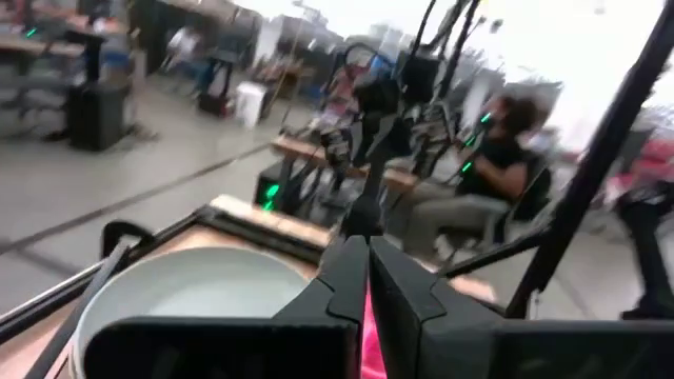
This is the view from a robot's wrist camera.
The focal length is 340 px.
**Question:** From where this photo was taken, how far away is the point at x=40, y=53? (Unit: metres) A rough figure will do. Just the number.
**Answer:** 2.9

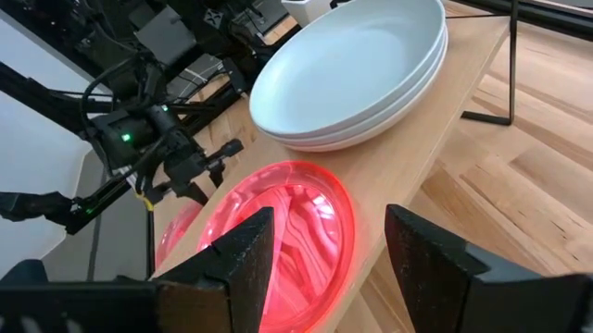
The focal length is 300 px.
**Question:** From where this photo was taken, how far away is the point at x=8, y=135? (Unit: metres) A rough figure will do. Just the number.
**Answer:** 2.6

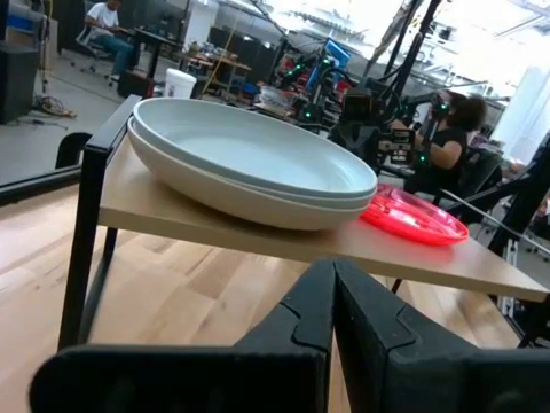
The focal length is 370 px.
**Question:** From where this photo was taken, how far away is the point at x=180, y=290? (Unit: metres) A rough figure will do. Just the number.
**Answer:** 0.4

